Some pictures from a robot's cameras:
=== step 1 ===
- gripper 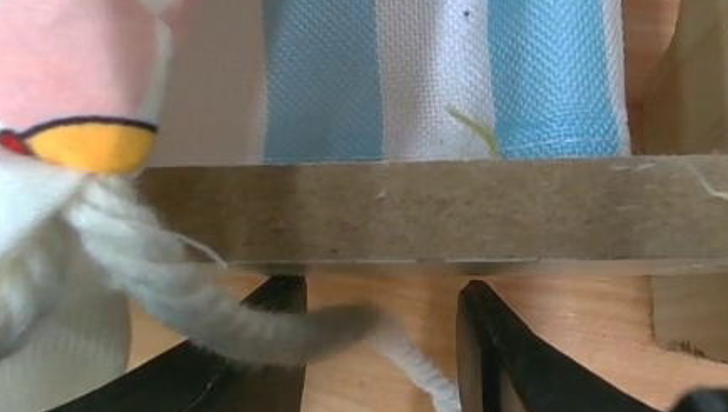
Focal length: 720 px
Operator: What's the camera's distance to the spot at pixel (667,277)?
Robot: Looks like 18.1 centimetres.
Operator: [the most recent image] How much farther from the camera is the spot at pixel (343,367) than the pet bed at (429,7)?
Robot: The spot at pixel (343,367) is farther by 7.7 centimetres.
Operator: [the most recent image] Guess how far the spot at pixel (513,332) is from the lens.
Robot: Estimated at 10.7 centimetres.
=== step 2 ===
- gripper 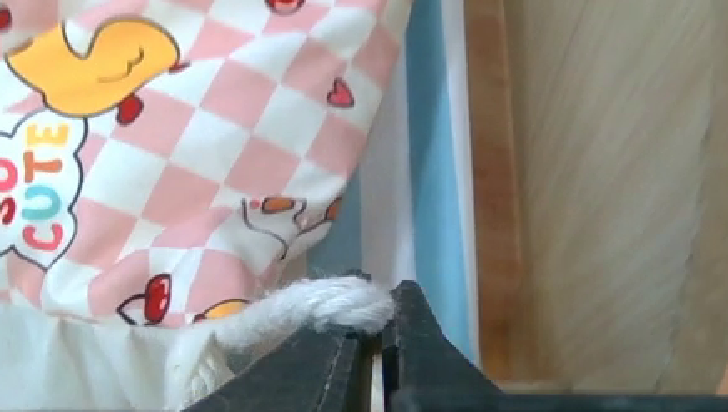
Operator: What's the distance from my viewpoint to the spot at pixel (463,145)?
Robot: It's about 27.7 centimetres away.
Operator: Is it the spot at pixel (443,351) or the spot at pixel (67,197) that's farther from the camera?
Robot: Probably the spot at pixel (67,197).
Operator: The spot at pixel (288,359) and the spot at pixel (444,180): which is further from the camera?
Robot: The spot at pixel (444,180) is more distant.
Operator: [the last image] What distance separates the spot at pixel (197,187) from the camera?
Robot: Maybe 21.0 centimetres.
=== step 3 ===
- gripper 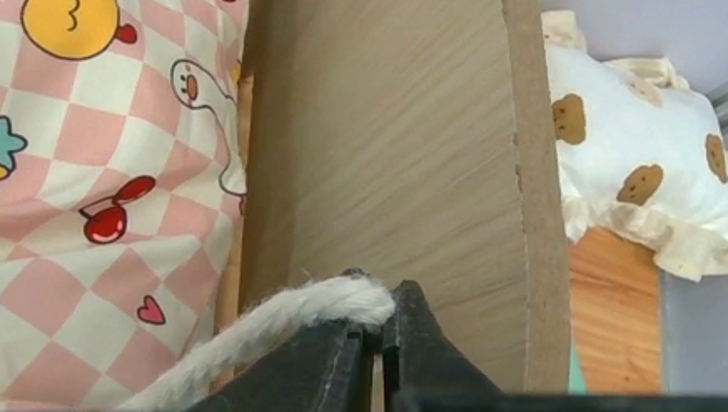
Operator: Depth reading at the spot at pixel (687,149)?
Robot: Close to 51.7 centimetres.
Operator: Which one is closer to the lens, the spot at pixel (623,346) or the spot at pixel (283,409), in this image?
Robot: The spot at pixel (283,409) is closest.
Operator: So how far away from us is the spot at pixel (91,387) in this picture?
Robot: Its depth is about 20.4 centimetres.
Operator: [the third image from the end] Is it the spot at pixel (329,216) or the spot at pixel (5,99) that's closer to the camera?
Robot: the spot at pixel (5,99)
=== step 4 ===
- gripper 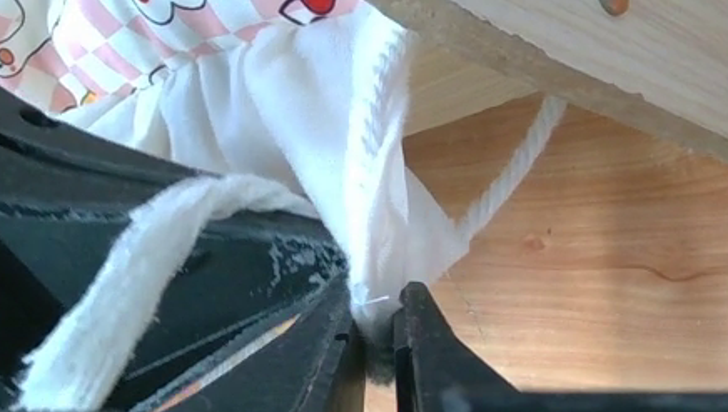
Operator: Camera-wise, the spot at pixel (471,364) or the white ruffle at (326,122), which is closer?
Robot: That would be the spot at pixel (471,364).
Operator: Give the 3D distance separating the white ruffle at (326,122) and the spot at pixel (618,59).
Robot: roughly 7.1 centimetres
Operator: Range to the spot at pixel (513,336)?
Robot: Depth: 28.7 centimetres.
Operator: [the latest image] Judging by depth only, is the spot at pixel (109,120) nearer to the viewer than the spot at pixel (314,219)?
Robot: no
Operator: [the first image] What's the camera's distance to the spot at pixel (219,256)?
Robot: Estimated at 9.4 centimetres.
